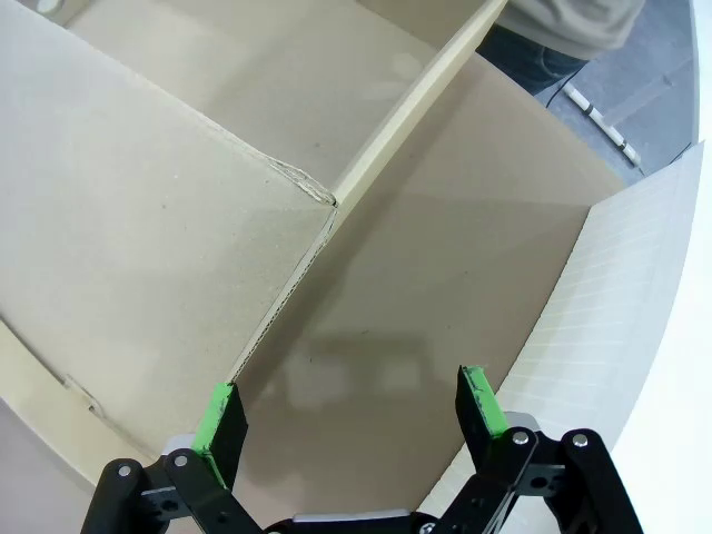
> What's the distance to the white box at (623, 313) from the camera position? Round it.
Somewhere near 7 inches.
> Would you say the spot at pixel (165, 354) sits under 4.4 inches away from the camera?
No
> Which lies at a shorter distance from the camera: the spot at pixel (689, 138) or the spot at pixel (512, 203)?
The nearer one is the spot at pixel (512, 203).
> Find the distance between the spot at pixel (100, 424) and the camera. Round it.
Roughly 9 inches.
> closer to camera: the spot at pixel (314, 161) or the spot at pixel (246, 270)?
The spot at pixel (246, 270) is in front.
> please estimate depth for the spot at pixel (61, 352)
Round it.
It's about 8 inches away.
